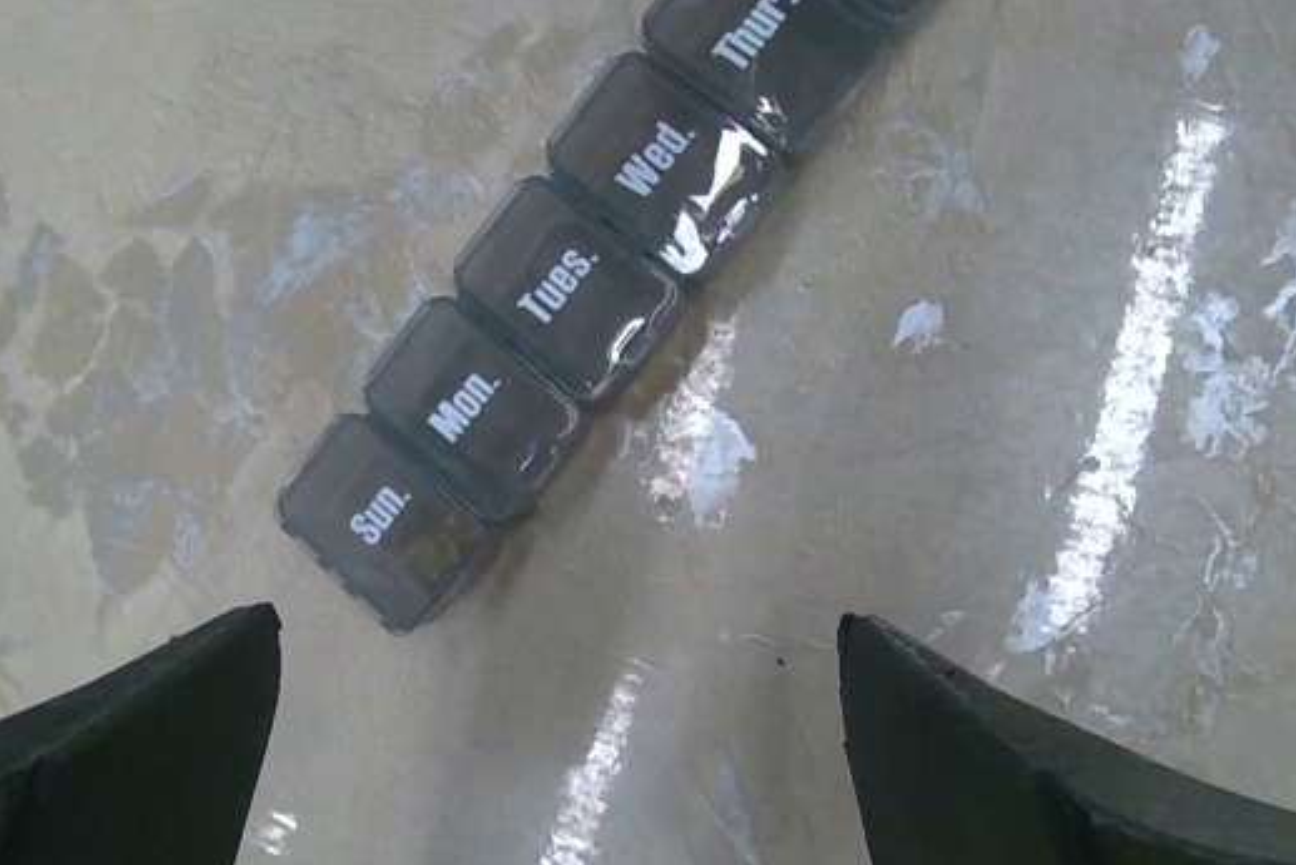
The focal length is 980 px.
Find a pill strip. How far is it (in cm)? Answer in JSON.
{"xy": [775, 21], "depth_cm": 17.2}
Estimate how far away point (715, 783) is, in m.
0.193
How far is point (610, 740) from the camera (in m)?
0.198
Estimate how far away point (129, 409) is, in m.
0.225
